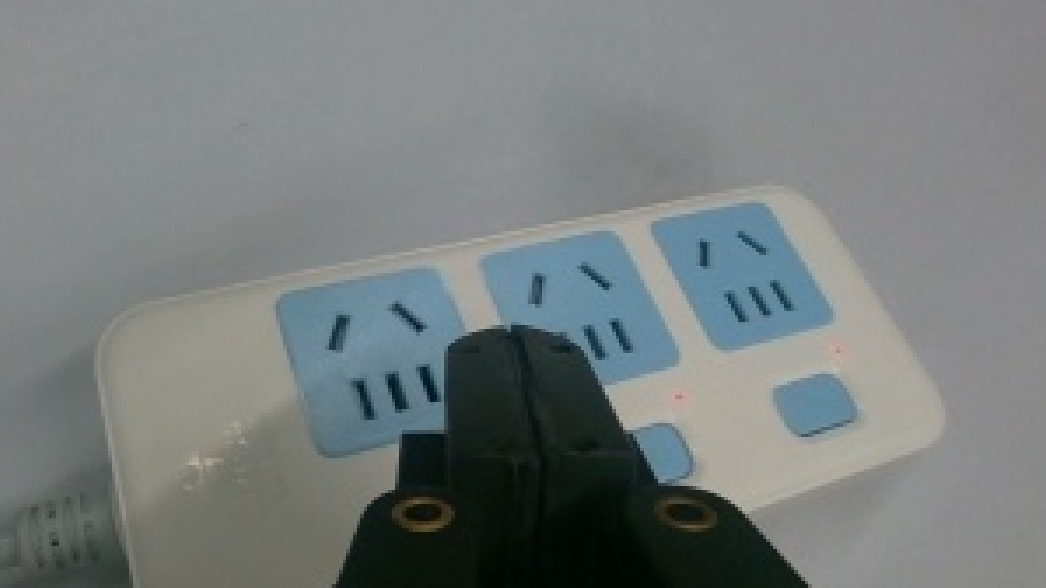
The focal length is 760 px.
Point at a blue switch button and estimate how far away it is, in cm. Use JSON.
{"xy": [816, 407], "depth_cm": 15.7}
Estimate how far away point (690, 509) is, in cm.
7.3
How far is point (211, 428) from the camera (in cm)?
13.2
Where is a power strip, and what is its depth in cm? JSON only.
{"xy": [271, 379], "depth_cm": 13.7}
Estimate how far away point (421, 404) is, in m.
0.14
